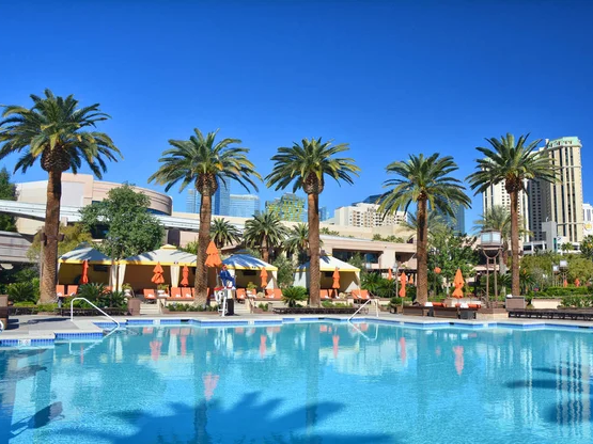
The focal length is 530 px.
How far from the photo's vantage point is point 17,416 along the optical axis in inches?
335

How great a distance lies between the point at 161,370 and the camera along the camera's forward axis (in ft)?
41.7

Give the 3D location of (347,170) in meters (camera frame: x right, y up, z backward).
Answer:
(3.09, 3.12, -32.20)

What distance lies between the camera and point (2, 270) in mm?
39843

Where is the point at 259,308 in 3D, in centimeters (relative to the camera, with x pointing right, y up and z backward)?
(-211, -493, -3032)

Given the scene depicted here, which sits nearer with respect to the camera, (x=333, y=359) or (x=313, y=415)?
(x=313, y=415)

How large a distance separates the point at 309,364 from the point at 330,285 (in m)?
30.4

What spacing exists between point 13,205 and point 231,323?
36.5m

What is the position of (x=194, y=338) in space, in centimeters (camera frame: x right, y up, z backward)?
(-362, -418, -1917)

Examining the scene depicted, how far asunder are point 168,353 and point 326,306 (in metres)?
16.4

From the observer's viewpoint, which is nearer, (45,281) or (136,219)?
(45,281)

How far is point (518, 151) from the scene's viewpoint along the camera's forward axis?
1291 inches

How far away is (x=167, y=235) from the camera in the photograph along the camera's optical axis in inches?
2364

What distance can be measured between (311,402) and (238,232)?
43.9 m

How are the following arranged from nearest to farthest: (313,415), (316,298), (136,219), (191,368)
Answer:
(313,415) → (191,368) → (316,298) → (136,219)

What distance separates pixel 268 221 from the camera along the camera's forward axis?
4539 centimetres

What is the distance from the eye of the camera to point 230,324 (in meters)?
24.3

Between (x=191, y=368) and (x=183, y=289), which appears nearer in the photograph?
(x=191, y=368)

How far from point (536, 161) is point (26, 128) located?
2862 centimetres

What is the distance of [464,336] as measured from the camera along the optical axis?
21.2 metres

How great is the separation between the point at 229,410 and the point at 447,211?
1008 inches

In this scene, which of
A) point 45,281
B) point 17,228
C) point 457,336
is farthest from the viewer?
point 17,228

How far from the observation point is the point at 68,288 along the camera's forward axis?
30.4 metres
